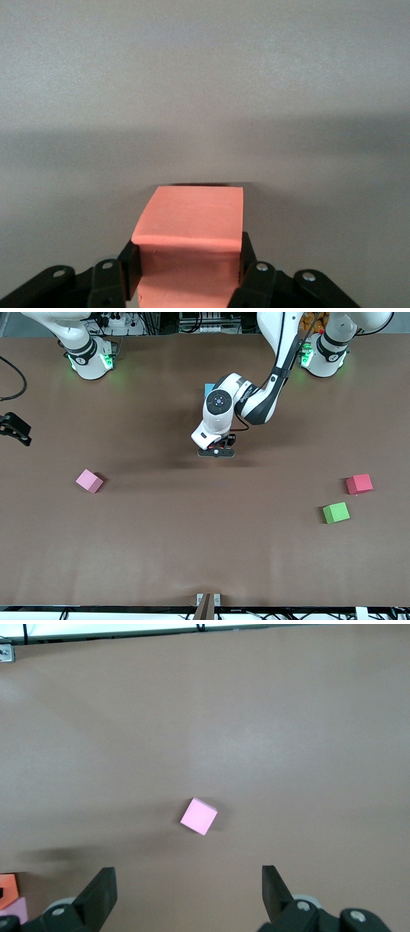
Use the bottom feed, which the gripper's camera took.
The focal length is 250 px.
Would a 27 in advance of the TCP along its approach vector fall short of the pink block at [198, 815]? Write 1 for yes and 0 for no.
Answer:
0
